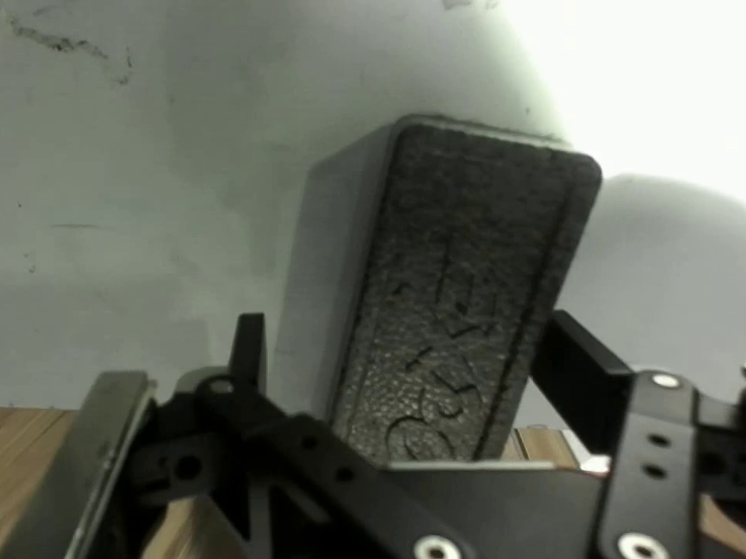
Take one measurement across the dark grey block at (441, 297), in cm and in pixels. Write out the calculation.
Actual span ≈ 4.9 cm
Endpoints: (362, 277), (544, 324)
Span in pixels = √((544 − 362)² + (324 − 277)²) = 188 px
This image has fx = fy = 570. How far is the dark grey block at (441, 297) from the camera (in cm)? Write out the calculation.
Distance from the camera = focal length × actual span / span in pixels = 570 × 4.9 / 188 = 14.9 cm
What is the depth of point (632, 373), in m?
0.125
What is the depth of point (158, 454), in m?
0.111
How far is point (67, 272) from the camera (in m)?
0.198
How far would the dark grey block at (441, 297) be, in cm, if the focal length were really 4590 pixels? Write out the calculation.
Distance from the camera = focal length × actual span / span in pixels = 4590 × 4.9 / 188 = 119.6 cm
